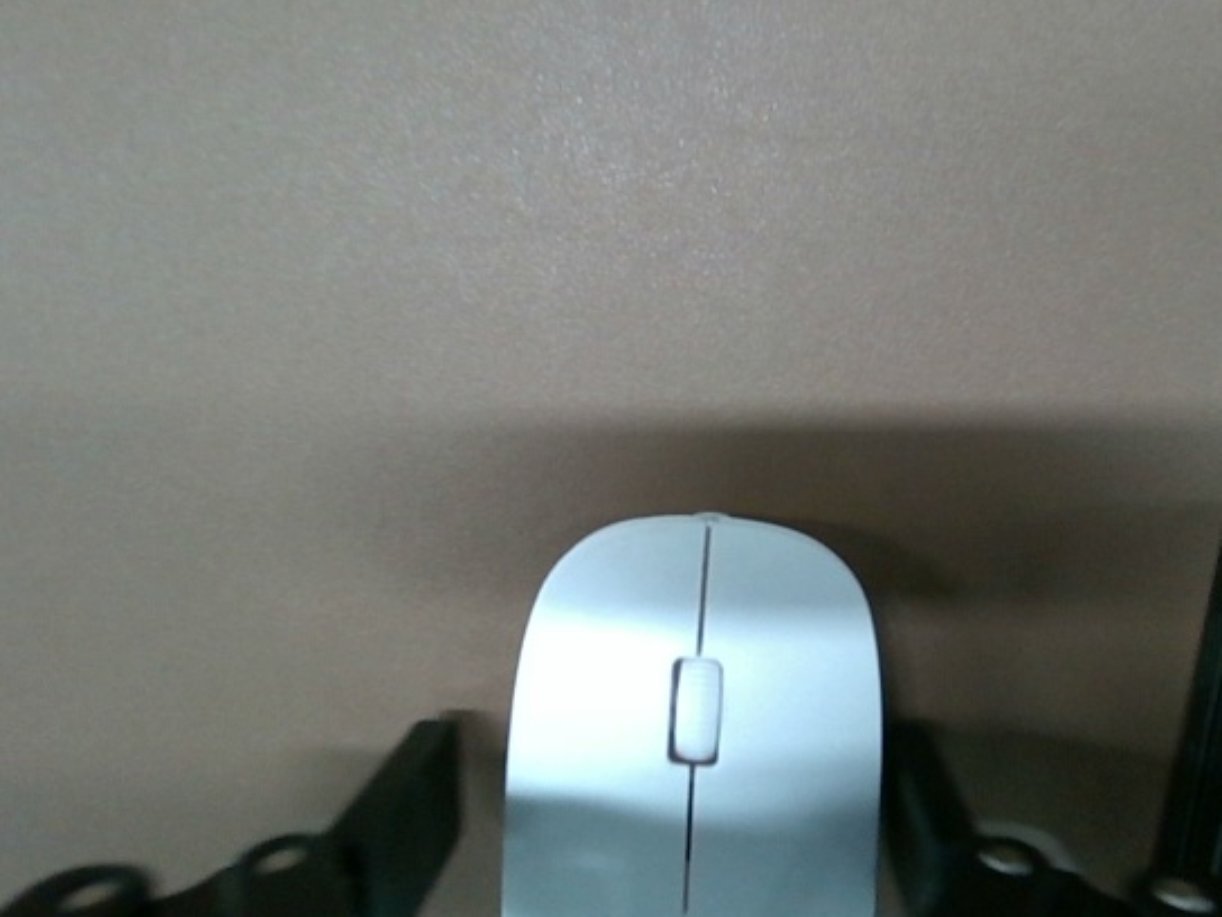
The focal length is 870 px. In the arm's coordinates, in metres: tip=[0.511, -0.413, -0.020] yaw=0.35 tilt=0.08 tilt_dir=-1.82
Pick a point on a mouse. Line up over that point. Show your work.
Mouse: pixel (697, 715)
Spot straight below the gripper: (671, 757)
Error right in the image ≈ 0.008 m
Error up in the image ≈ 0.025 m
Image right, in the arm's axes = (cos(yaw), sin(yaw)) = (cos(0.35), sin(0.35)) = (0.939, 0.343)
Image up, in the arm's axes = (-sin(yaw), cos(yaw)) = (-0.343, 0.939)
Move = error right * image right + error up * image up = 0.008 * (0.939, 0.343) + 0.025 * (-0.343, 0.939) = (-0.001, 0.026) m
Goal = tip + move = (0.511, -0.413) + (-0.001, 0.026) = (0.510, -0.387) m
Length of the move = sqrt((-0.001)^2 + 0.026^2) = 0.026 m
Lined up before the move (within 0.02 m)? 0.026 >= 0.02, so no
